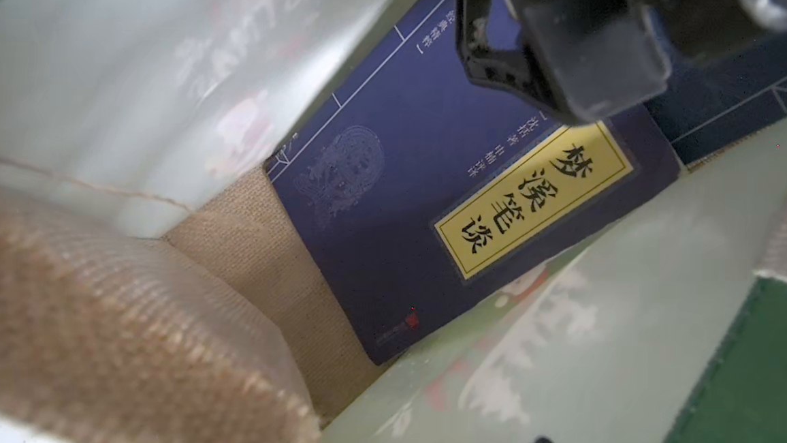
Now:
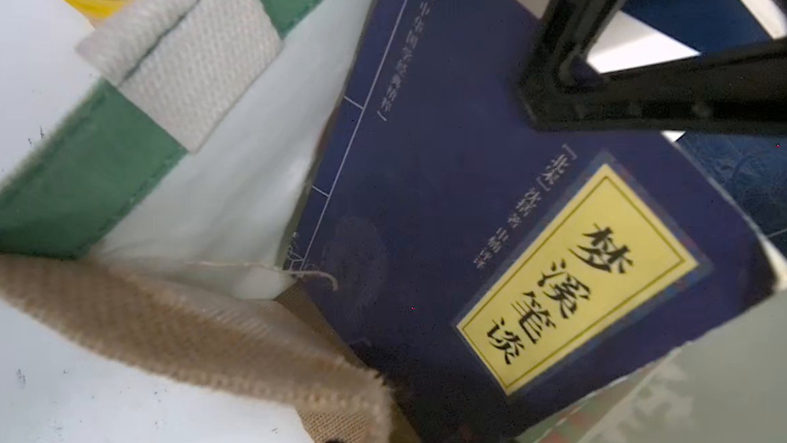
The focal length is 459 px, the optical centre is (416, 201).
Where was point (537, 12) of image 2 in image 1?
moved
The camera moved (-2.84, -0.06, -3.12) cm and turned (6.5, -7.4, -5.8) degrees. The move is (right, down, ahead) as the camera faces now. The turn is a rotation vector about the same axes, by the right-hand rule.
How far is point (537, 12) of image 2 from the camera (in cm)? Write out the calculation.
Match in image 1: it moved, so can't triangulate
Depth ≈ 11.9 cm
